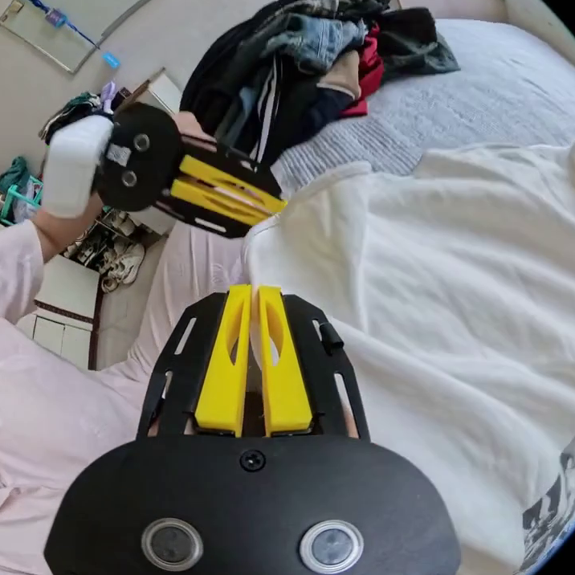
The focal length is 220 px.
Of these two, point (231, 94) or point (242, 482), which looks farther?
point (231, 94)

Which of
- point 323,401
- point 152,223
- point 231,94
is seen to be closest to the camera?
point 323,401

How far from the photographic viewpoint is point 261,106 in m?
0.251

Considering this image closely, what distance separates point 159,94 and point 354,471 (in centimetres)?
96.1

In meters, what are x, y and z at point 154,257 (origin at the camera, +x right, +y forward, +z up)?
(-0.783, 1.168, 0.178)

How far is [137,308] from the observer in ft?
3.517

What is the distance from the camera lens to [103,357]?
3.462ft

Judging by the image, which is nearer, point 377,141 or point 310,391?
point 310,391

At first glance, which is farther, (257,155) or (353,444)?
(257,155)

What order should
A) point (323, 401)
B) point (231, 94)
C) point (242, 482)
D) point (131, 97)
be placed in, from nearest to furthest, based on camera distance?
point (242, 482) < point (323, 401) < point (231, 94) < point (131, 97)

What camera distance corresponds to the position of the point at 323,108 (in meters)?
0.259

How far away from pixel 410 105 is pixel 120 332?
1532 millimetres

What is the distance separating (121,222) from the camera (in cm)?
109.9

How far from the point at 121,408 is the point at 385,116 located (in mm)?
534

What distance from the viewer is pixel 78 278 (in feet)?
3.577

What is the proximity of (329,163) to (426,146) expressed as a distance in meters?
0.126

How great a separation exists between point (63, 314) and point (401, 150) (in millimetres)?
1705

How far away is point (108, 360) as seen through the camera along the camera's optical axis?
103.8cm

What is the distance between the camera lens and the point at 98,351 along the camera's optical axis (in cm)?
109.6

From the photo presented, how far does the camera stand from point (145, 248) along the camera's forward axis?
1.233 metres

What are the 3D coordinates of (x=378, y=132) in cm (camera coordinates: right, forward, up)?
(12.8, 24.6, 20.3)

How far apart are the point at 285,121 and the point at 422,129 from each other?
0.613 feet

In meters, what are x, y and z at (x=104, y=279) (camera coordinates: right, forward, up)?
(-1.271, 1.233, 0.054)
